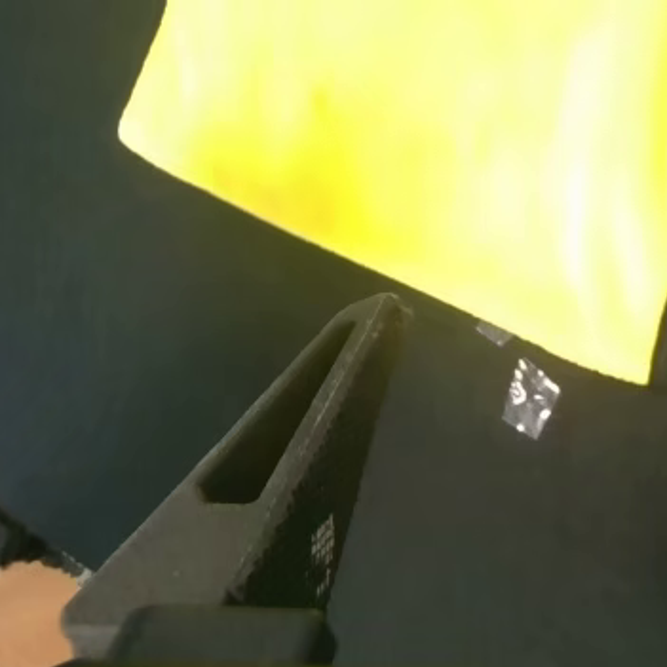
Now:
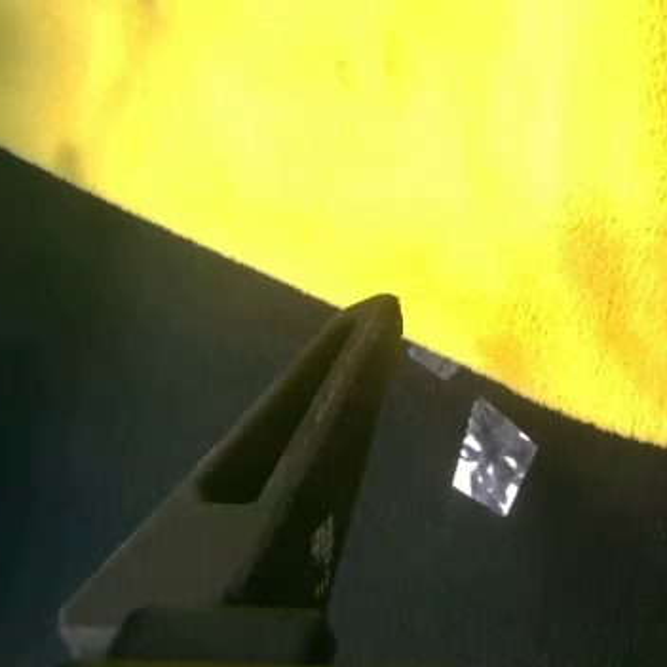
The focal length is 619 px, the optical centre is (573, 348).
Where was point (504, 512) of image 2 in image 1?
[536, 437]
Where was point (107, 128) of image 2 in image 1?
[275, 182]
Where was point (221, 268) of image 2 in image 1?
[346, 275]
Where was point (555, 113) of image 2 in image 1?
[575, 174]
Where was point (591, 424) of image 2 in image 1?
[596, 371]
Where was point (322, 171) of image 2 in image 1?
[423, 210]
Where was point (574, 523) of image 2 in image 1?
[583, 440]
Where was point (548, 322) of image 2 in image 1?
[568, 304]
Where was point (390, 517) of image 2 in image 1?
[456, 444]
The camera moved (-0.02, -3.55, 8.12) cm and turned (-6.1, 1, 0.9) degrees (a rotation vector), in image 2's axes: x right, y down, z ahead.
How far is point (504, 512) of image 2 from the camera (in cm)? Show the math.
Same point in image 1: (536, 437)
Lens distortion: small
With the camera's turn undone = (536, 437) rotated by (6.1, -1, -0.9) degrees = (526, 371)
Parallax in y = 371 - 512 = -141 px
Pixels from centre = 371 - 348 = 23 px
Depth = (focal length * move down - pixels from centre * move ahead) / parallax = (619 * (-3.55) - 23 * 8.12) / (-141) = (-2197.45 - 186.76) / (-141) = -2384.21 / (-141) = 16.9 cm
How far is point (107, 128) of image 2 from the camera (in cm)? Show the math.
Same point in image 1: (275, 182)
Lens distortion: too large to triangulate
Depth: about 18.3 cm
